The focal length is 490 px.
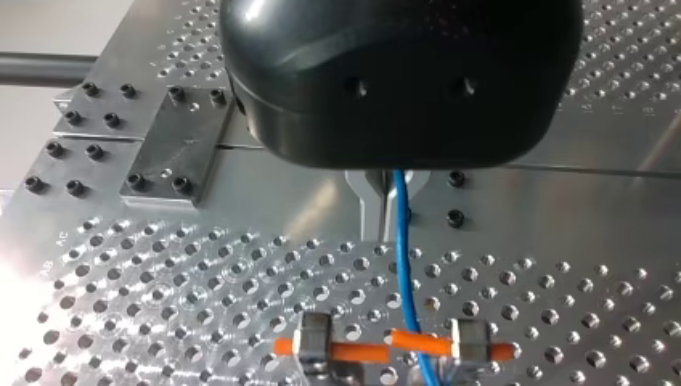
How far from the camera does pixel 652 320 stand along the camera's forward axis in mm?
249

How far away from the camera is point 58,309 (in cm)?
27.1

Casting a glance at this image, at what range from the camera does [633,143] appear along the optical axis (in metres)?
0.314

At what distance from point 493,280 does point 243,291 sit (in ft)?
0.452

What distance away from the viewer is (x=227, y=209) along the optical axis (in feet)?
0.994

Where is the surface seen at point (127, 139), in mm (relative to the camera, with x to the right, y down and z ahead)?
(-152, -48, 342)

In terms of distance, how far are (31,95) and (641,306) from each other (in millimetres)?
504

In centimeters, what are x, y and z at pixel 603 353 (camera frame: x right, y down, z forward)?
(12.7, 7.1, 24.2)

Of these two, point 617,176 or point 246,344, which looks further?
point 617,176

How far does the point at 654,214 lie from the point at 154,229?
296 mm

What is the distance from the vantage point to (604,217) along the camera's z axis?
0.935ft

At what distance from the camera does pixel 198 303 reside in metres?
0.269

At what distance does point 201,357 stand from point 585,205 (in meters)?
0.233

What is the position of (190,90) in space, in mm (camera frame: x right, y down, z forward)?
(-114, -86, 358)

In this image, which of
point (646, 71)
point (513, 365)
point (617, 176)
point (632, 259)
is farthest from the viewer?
point (646, 71)

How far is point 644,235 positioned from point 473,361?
24.8cm

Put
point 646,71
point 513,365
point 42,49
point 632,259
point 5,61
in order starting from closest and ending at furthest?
point 513,365 → point 632,259 → point 646,71 → point 5,61 → point 42,49

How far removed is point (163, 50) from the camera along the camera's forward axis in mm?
394

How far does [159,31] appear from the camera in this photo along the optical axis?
40.8cm

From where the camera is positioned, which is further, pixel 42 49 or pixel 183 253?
pixel 42 49

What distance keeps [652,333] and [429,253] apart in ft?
0.385

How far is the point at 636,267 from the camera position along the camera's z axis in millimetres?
266

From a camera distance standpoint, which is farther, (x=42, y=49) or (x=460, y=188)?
(x=42, y=49)
